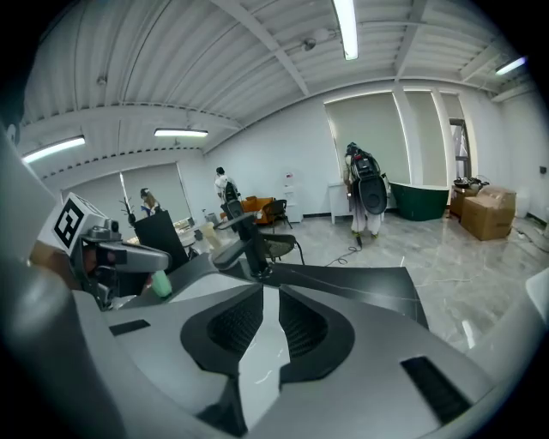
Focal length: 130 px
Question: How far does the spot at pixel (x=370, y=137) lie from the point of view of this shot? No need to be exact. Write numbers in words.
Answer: two hundred one centimetres

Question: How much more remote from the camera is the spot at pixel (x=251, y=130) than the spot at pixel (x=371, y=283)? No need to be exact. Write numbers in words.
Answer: two hundred eighty-two centimetres

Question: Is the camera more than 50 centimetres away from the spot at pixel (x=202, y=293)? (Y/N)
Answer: N

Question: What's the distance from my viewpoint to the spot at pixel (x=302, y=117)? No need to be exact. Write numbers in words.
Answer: two hundred forty-three centimetres

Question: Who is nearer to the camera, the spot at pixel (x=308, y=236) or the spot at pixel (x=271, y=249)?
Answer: the spot at pixel (x=271, y=249)

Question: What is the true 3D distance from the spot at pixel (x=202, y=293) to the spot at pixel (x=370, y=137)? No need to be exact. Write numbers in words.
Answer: three hundred thirty-eight centimetres

